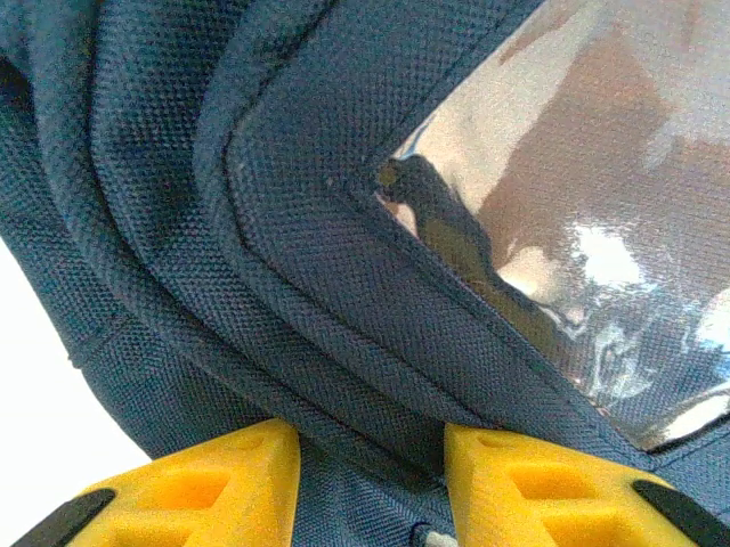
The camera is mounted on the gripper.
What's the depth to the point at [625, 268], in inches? 4.0 inches
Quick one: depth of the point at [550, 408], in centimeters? 9.5 centimeters
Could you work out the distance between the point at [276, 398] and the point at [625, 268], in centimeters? 8.1 centimeters
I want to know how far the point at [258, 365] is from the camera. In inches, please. 3.4 inches
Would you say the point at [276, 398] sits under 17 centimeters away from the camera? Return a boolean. true
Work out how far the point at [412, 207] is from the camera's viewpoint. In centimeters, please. 8.5 centimeters
